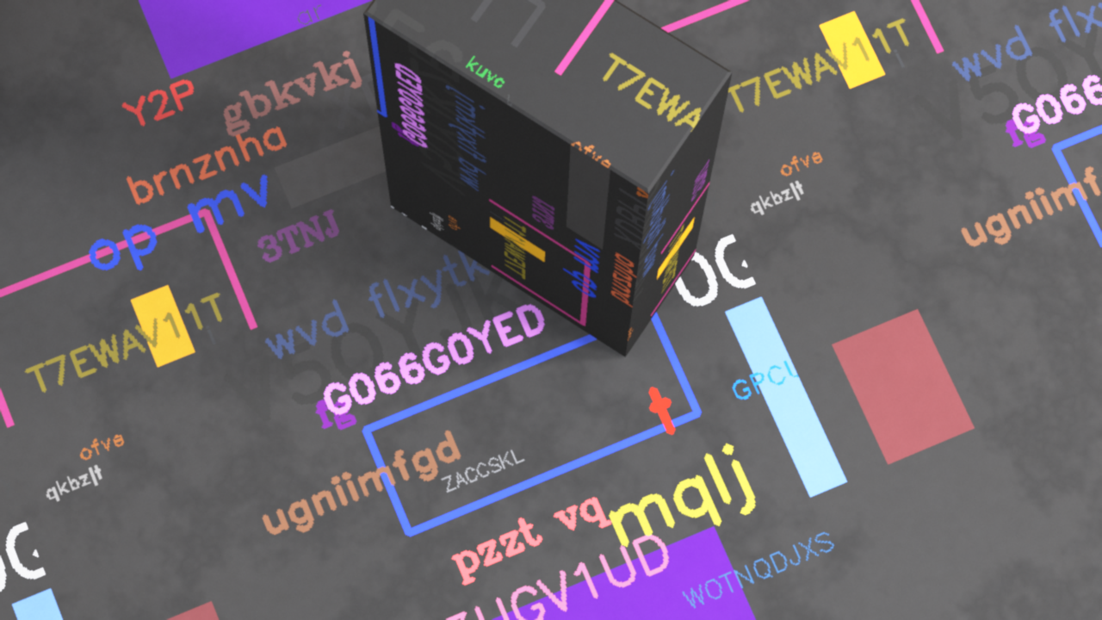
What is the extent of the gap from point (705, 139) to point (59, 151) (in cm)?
24.6

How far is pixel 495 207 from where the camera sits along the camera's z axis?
833 millimetres

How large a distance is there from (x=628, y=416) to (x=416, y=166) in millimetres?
109

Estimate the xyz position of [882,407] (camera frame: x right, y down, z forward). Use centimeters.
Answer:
(10.5, 3.1, 89.1)

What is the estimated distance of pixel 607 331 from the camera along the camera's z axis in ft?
2.885

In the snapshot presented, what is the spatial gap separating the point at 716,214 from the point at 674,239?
0.075 m

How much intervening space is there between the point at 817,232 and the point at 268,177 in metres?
0.178

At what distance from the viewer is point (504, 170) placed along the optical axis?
31.26 inches

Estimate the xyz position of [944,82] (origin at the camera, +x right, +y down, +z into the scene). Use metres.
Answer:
(0.129, -0.074, 0.921)

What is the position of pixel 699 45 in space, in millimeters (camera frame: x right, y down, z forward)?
(49, -87, 923)

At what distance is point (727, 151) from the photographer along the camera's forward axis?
0.913 meters

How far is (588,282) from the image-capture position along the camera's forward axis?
84.2cm

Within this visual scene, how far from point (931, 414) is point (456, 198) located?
168 mm

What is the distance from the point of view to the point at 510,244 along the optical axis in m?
0.858

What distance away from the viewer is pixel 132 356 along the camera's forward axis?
2.928 ft

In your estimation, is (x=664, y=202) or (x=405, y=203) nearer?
(x=664, y=202)

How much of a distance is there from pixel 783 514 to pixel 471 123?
18.3 centimetres

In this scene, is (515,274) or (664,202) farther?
(515,274)

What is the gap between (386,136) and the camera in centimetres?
83.7

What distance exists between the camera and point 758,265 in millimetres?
903
